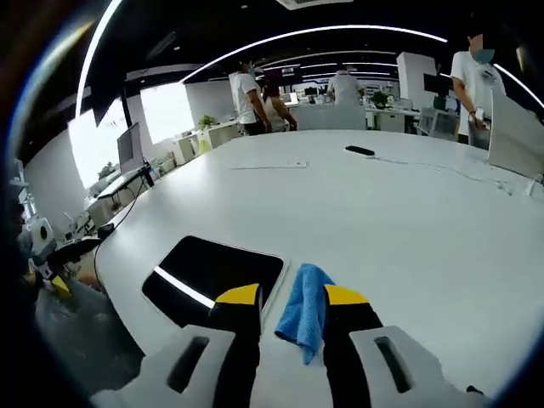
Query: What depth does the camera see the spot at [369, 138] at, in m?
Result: 0.707 metres.
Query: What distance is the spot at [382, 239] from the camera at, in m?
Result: 0.239 metres.
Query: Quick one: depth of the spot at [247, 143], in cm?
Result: 100.7 centimetres.
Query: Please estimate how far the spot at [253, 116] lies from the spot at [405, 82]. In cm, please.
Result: 534.5 centimetres.
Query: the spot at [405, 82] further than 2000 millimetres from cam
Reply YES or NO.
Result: YES.
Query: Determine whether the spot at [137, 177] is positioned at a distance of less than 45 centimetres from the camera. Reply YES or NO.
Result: NO.
